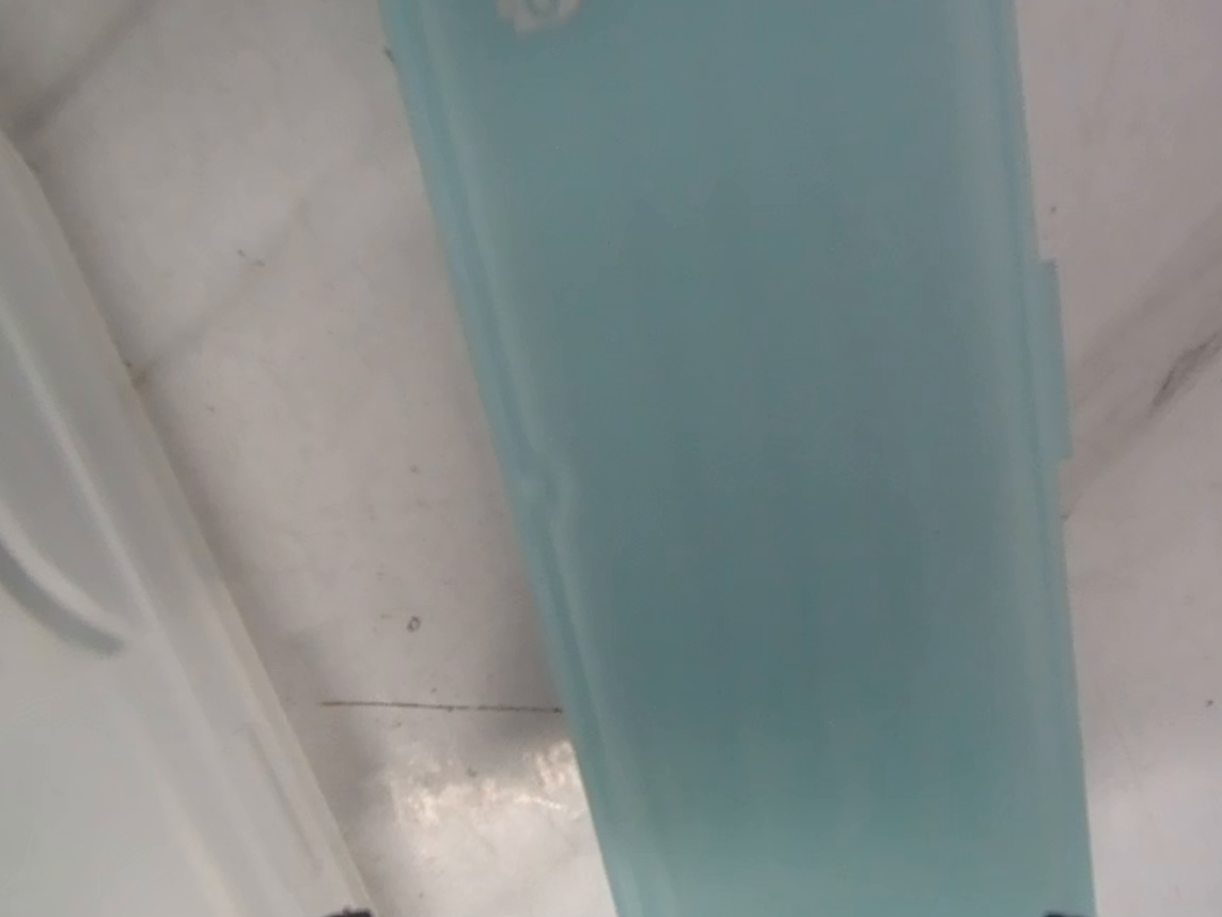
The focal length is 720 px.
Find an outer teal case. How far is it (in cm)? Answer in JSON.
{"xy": [716, 95], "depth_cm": 9.9}
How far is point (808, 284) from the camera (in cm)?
10.5
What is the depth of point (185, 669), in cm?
11.6
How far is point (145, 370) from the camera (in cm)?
10.6
